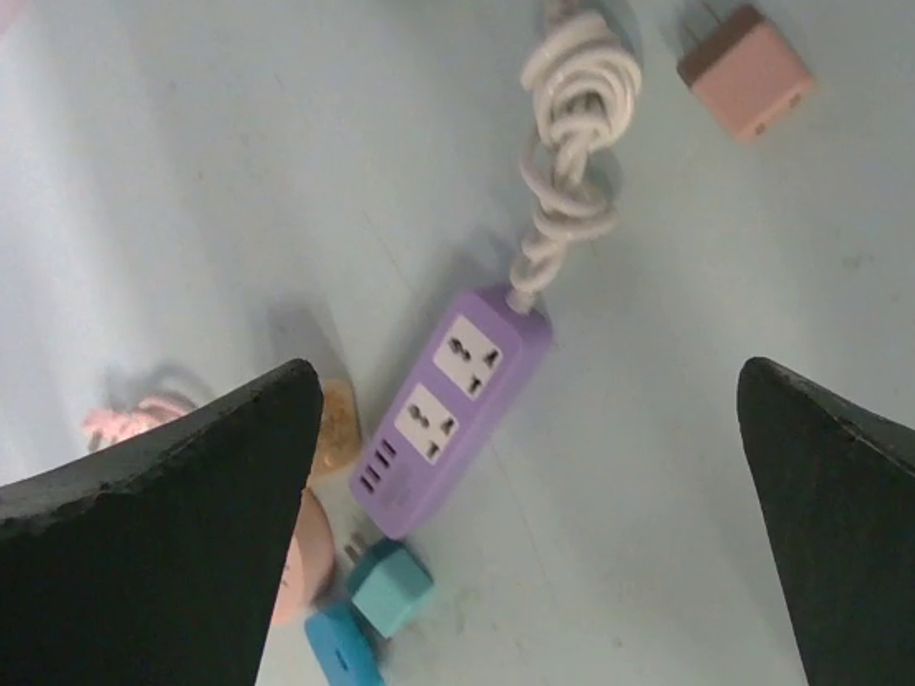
(1) left or right of the jaws: the pink round socket at (305, 574)
Answer in JSON.
Solution: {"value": "left"}
(2) How far is it, along the gripper's heading, from the fingertips to the purple power strip at (480, 356)? (in cm) A rough figure will do. Answer in JSON.
Solution: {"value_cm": 13}
(3) What's the along-axis gap between the gripper tips and the pink round socket at (305, 574)? (in cm) A rough figure will do. Answer in JSON.
Solution: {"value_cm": 7}
